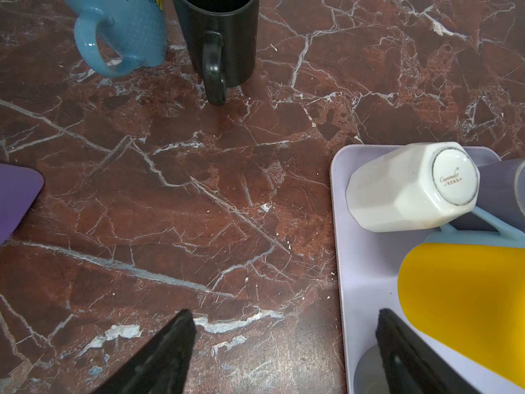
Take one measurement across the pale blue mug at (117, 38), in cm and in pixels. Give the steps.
Physical size: about 8.9 cm
Endpoints: (74, 38), (166, 38)
Apparent size = 166 - 74 = 92 px
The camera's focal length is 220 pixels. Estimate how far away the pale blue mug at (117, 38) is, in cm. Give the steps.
Distance from the camera = focal length * physical size / apparent size = 220 * 8.9 / 92 = 21.3 cm
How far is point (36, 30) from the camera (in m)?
0.25
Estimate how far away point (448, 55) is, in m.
0.35
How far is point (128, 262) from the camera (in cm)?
22.9
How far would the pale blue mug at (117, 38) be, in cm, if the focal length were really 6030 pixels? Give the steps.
Distance from the camera = focal length * physical size / apparent size = 6030 * 8.9 / 92 = 583.3 cm
